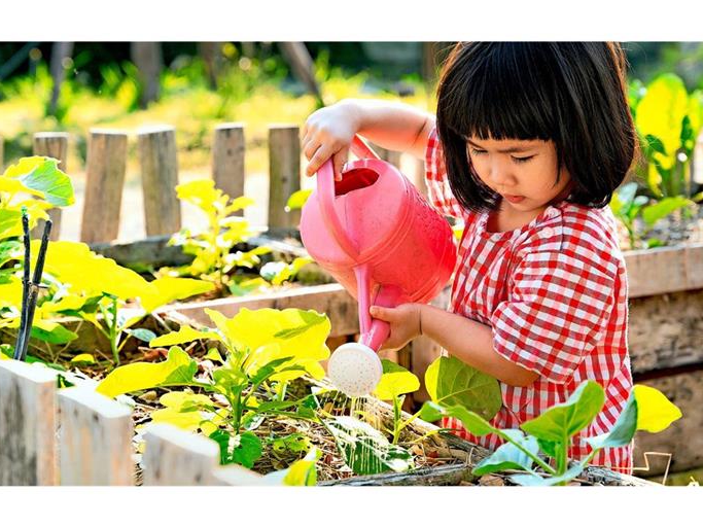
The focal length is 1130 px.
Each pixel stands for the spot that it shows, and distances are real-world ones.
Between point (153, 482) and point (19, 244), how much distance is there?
98 cm

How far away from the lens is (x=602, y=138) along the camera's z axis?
1.55 m

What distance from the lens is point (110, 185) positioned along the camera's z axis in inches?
112

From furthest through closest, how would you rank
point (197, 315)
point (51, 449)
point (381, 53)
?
point (381, 53) → point (197, 315) → point (51, 449)

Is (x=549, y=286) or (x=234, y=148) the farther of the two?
(x=234, y=148)

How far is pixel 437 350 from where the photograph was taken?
7.97 ft

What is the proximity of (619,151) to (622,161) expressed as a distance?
2 cm

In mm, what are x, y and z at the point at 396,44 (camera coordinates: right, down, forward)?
(384, -1857, 9584)

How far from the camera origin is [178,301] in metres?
2.47

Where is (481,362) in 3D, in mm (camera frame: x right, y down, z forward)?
(177, 136, 1542)

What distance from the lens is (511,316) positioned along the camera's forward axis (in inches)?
60.2

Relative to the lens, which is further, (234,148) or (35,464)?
(234,148)

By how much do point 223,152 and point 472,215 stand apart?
52.2 inches

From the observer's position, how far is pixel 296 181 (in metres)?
3.07

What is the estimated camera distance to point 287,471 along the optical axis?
3.58ft

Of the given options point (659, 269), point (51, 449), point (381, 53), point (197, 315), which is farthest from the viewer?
point (381, 53)

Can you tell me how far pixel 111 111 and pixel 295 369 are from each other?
18.7 ft

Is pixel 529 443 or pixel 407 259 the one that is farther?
pixel 407 259

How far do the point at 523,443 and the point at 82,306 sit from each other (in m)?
0.98

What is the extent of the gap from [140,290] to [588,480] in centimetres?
83

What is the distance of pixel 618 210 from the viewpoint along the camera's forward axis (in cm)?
289

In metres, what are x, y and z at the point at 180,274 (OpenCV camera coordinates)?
(-0.39, 0.02, 2.57)

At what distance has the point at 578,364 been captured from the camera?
5.35ft
